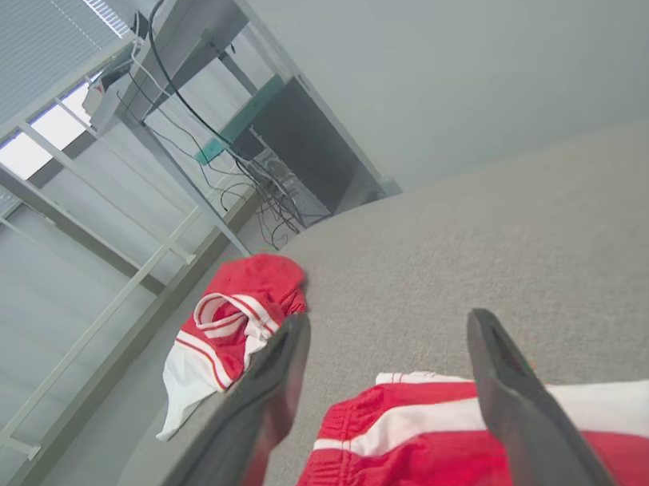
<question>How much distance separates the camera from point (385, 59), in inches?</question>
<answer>25.3 inches</answer>
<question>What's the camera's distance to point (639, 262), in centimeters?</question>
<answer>18.6 centimeters</answer>
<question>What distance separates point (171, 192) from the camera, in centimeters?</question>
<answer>243.8 centimeters</answer>
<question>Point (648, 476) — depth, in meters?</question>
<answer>0.117 meters</answer>
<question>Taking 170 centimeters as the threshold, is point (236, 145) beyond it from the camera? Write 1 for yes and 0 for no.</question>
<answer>0</answer>
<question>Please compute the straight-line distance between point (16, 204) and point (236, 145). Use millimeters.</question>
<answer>1578 millimeters</answer>
